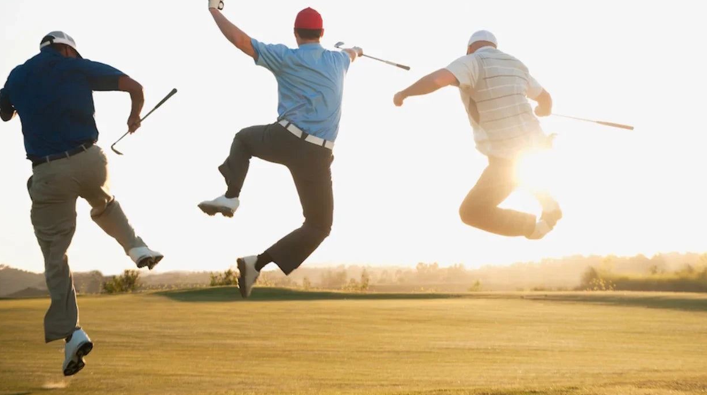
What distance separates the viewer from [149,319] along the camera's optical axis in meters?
23.4

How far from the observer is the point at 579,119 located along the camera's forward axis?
8767 millimetres

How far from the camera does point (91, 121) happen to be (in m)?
8.29

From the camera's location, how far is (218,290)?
3373 centimetres

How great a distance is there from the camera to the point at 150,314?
24.8 metres

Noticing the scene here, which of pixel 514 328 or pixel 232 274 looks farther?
pixel 232 274

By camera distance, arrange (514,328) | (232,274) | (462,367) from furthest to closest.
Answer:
(232,274), (514,328), (462,367)

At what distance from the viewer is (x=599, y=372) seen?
15185 mm

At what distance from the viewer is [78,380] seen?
13.8 meters

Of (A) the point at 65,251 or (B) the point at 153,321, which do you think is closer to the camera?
(A) the point at 65,251

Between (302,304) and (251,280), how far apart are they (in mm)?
20577

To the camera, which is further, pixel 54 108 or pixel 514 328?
pixel 514 328

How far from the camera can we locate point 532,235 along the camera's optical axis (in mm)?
8765

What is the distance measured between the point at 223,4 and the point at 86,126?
5.84ft

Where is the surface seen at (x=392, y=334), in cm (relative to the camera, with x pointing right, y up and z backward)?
(88, -307, -2077)

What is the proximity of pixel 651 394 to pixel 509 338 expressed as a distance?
8.35 meters

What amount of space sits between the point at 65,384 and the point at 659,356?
1092 centimetres

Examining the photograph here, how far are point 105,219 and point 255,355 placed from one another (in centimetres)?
911

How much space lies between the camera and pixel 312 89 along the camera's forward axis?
743cm

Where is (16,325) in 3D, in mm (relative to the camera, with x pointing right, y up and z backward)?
(-7901, -3013, -21760)

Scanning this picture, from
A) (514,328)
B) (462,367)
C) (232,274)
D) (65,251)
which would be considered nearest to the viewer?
(65,251)

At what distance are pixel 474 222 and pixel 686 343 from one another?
13.4 m

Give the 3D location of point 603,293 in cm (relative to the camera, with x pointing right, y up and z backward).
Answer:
(928, -356, -3439)
